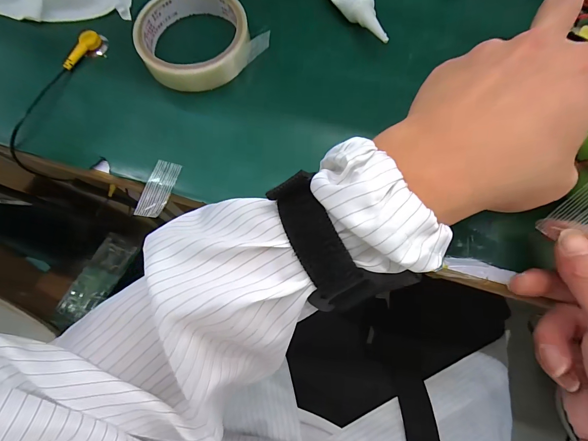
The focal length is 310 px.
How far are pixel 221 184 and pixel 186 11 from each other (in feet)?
0.55

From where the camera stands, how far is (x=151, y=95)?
270 mm

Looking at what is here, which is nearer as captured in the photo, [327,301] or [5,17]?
[327,301]

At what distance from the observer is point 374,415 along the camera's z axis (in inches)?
11.93

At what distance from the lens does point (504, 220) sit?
219 millimetres

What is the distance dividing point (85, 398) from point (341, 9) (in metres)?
0.32

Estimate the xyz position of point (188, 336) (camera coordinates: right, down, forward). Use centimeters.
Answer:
(-4.6, 5.1, 13.7)

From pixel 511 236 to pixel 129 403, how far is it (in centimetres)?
25.3

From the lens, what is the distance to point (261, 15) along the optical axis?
28.7 cm

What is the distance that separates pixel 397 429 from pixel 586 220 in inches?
9.58

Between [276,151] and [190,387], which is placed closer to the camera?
[190,387]

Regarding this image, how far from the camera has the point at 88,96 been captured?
265mm

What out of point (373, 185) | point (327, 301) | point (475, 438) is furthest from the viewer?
point (475, 438)

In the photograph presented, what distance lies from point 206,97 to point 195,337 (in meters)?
0.21

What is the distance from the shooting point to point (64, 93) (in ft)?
0.87

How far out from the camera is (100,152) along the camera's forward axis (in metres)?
0.25

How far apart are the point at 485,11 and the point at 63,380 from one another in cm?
39.5

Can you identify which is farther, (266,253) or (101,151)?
(101,151)

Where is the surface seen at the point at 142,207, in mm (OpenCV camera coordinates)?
(-109, -9, 228)

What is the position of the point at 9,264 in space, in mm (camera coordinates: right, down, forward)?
(-762, 119, 851)

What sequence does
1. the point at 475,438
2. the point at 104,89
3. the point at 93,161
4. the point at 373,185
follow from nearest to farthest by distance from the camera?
the point at 373,185
the point at 93,161
the point at 104,89
the point at 475,438

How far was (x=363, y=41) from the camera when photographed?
27.5 cm

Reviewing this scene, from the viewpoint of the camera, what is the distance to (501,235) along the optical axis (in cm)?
21.7
